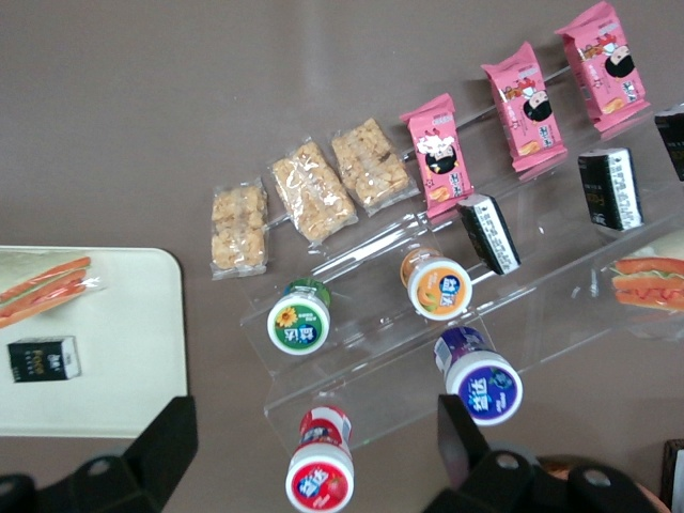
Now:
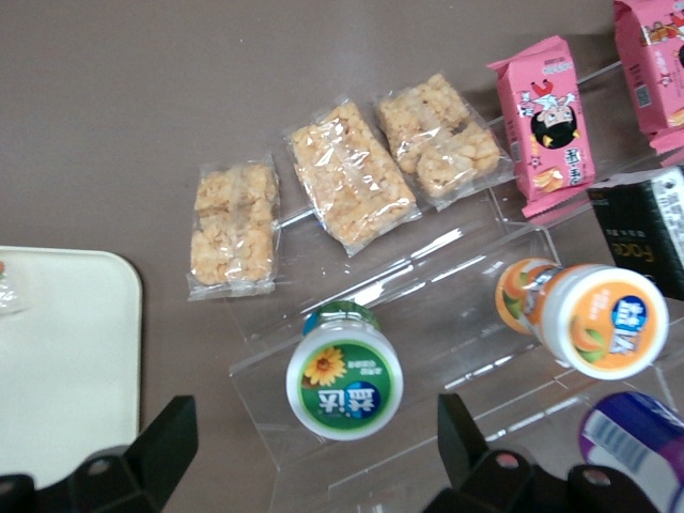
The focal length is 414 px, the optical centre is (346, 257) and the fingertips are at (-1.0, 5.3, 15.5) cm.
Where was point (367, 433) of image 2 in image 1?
[310, 351]
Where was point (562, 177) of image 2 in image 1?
[448, 192]
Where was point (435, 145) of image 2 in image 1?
[366, 172]
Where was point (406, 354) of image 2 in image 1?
[347, 308]
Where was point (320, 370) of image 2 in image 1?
[284, 319]
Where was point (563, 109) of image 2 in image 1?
[447, 148]
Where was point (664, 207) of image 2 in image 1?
[482, 221]
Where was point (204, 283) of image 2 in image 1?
[221, 268]
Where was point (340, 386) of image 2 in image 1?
[295, 327]
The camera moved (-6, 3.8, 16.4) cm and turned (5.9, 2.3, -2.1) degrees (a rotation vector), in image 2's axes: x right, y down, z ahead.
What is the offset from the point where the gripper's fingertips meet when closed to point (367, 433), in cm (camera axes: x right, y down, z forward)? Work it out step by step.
Same point in image 1: (310, 351)
Lens distortion: small
Corrected for the turn = (310, 351) rotated by (-5.9, -2.3, 2.1) degrees = (288, 396)
Parallax in x = 288 − 367 = -79 px
Pixels from centre = 288 − 346 = -58 px
Depth = (focal length × move right − pixels from centre × move ahead) ÷ parallax = (414 × (-6) − (-58) × 16.4) ÷ (-79) = (-2484 − (-951.2)) ÷ (-79) = -1532.8 ÷ (-79) = 19.4 cm
Right of the camera = (x − centre x) × depth ÷ focal length = (367 − 346) × 19.4 ÷ 414 = 1.0 cm
Down from the camera = (y − centre y) × depth ÷ focal length = (433 − 257) × 19.4 ÷ 414 = 8.2 cm
Offset = (right, down, depth) − fingertips = (1.0, 8.2, 19.4) − (-1.0, 5.3, 15.5) = (2.0, 2.9, 3.9) cm
Would closing now pinch that exact spot? no
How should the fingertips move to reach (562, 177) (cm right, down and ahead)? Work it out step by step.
Same point in image 1: (448, 192)
Lens distortion: small
Corrected for the turn = (448, 192) rotated by (-5.9, -2.3, 2.1) degrees = (431, 239)
Parallax in x = 431 − 562 = -131 px
Pixels from centre = 431 − 346 = 85 px
Depth = (focal length × move right − pixels from centre × move ahead) ÷ parallax = (414 × (-6) − 85 × 16.4) ÷ (-131) = (-2484 − 1394) ÷ (-131) = -3878 ÷ (-131) = 29.6 cm
Right of the camera ≈ 15.7 cm
Down from the camera ≈ -5.7 cm
Offset = (right, down, depth) − fingertips = (15.7, -5.7, 29.6) − (-1.0, 5.3, 15.5) = (16.7, -11.0, 14.1) cm
Would closing now pinch that exact spot? no
